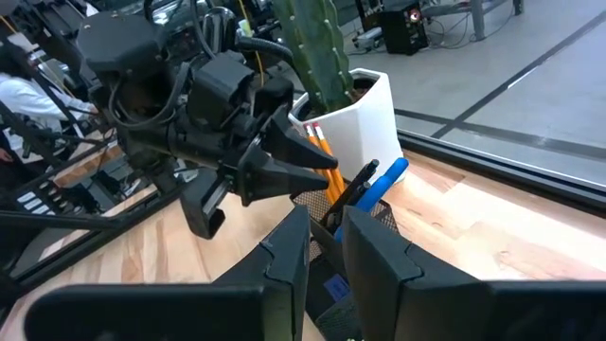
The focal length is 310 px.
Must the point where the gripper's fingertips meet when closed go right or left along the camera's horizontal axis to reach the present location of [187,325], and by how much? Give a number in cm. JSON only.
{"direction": "left", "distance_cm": 2.3}

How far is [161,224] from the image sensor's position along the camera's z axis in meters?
0.62

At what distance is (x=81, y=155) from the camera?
1.53 m

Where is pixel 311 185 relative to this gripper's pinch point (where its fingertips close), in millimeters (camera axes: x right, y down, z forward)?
(-2, -3, 161)

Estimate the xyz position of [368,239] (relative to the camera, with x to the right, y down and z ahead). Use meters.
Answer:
(0.017, 0.018, 0.080)

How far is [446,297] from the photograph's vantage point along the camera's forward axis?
0.05 meters

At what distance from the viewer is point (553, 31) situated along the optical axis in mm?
2428

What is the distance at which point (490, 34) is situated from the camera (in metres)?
2.91

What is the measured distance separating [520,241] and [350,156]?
194 millimetres

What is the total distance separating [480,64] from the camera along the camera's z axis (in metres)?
2.48

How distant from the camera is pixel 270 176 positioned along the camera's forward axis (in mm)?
269

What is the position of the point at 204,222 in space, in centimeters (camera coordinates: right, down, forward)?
(-7.4, 4.2, 23.8)

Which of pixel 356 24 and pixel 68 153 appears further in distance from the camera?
pixel 356 24

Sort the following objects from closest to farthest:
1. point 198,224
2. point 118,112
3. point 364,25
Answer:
point 198,224, point 118,112, point 364,25

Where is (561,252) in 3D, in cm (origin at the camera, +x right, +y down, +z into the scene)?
(22.4, 7.3, 26.1)

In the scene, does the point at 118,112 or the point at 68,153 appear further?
the point at 68,153

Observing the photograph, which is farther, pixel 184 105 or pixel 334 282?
pixel 334 282

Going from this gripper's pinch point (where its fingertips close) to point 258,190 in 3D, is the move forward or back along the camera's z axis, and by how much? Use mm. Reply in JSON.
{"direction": "forward", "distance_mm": 173}

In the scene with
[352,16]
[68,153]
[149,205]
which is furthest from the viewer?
[352,16]

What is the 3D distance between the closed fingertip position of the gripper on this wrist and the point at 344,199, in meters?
0.15

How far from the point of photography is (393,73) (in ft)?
10.23

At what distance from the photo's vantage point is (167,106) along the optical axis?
0.27m

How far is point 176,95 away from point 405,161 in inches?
7.92

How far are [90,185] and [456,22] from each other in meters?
3.65

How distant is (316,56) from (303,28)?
34 millimetres

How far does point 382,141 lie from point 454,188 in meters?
0.10

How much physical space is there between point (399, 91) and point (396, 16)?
1102 millimetres
